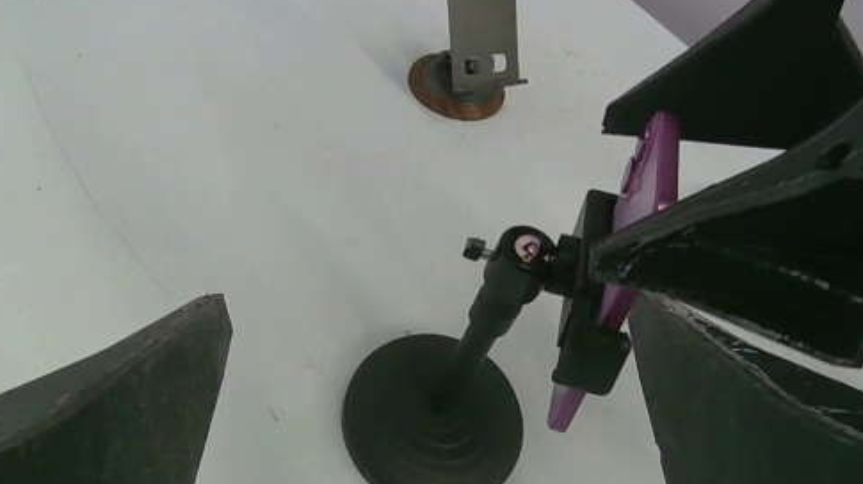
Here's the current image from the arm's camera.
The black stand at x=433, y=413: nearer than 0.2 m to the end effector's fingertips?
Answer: No.
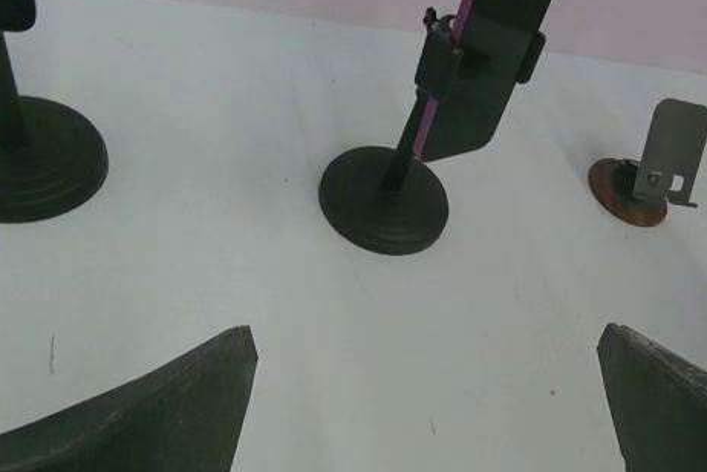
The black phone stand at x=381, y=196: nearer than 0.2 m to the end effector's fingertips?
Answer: No.
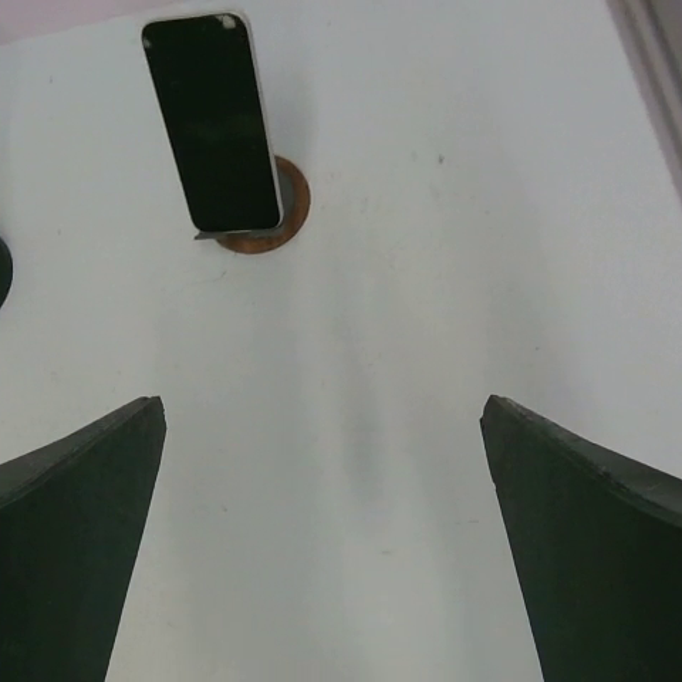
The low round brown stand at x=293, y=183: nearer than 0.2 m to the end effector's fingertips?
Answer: No.
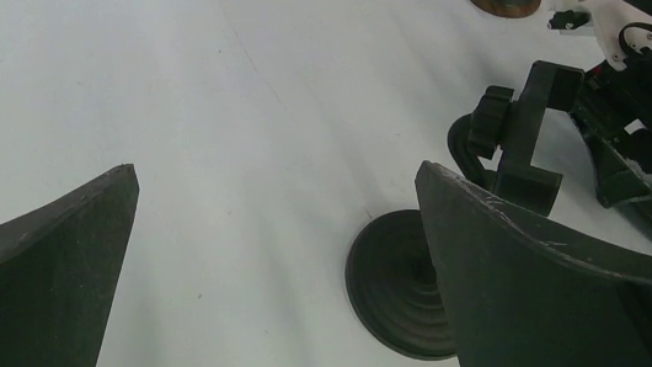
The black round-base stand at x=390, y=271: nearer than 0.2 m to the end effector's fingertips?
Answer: No.
